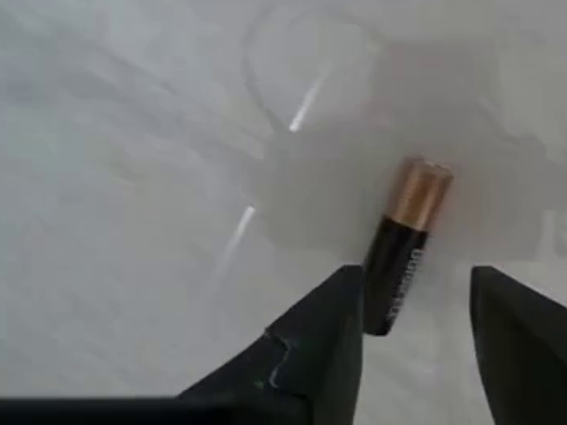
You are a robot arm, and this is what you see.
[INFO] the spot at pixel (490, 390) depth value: 9 centimetres.
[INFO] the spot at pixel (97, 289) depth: 19 centimetres.
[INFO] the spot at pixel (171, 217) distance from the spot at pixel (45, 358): 8 centimetres.
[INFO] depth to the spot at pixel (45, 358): 20 centimetres.
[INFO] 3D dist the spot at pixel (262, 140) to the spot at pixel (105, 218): 6 centimetres.
